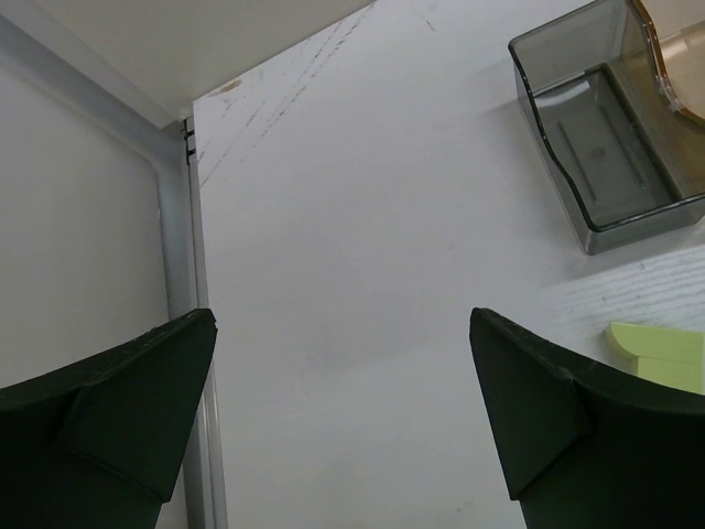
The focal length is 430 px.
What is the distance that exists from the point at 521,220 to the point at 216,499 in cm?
35.6

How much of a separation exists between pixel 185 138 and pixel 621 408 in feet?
2.02

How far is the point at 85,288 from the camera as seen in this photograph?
0.42m

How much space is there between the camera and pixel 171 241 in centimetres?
57.5

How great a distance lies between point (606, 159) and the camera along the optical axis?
1.062 ft

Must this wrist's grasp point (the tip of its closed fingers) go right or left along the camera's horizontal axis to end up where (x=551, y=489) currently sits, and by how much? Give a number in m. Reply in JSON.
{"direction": "right", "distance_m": 0.046}

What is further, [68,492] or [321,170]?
[321,170]

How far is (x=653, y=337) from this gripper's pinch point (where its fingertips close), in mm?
214

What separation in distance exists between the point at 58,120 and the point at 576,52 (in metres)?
0.50

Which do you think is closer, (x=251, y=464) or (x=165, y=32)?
(x=251, y=464)

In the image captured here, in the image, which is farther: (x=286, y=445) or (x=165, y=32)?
(x=165, y=32)

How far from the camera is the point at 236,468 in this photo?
1.230 feet

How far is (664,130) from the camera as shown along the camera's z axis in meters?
0.29

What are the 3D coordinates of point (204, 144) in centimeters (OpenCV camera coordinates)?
(-17.9, -14.8, 50.6)

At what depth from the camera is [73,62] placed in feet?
1.54

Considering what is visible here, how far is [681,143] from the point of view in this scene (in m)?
0.28

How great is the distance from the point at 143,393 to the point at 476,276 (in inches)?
10.97

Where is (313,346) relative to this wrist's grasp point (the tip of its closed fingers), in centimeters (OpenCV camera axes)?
(-3.1, 5.0, 22.9)

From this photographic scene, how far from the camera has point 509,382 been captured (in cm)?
11.2

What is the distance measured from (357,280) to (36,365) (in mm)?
274

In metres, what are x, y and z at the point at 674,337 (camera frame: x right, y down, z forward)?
(0.188, 0.040, 0.252)

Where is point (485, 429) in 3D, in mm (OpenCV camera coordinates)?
(93, 113, 306)

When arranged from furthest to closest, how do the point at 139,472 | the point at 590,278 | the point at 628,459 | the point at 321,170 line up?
1. the point at 321,170
2. the point at 590,278
3. the point at 139,472
4. the point at 628,459

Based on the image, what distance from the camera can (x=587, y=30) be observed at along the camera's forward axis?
310mm

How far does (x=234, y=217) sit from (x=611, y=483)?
0.43m

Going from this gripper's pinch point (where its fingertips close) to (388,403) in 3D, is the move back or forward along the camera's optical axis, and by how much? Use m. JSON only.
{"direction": "forward", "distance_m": 0.189}

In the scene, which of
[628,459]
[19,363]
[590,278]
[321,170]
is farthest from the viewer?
[321,170]
